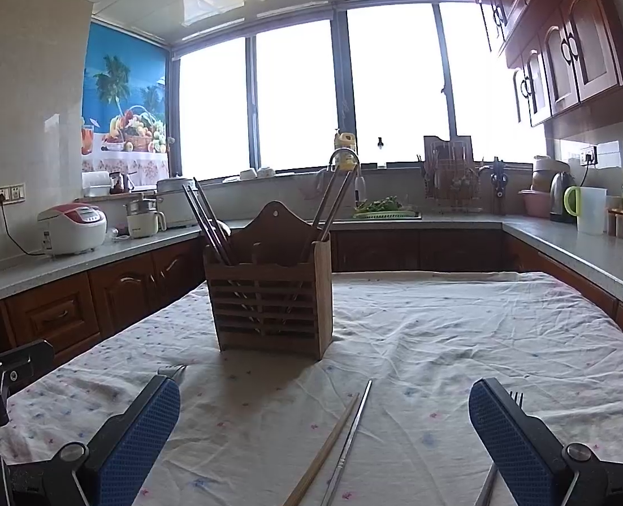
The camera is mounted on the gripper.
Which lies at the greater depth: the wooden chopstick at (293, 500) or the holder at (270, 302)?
The holder.
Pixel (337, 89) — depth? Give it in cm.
210.6 cm.
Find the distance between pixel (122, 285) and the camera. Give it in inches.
48.0 in.
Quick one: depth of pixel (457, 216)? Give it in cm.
150.3 cm.
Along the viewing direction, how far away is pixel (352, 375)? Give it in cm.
35.8 cm.
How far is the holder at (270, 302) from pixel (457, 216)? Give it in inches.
52.4 in.
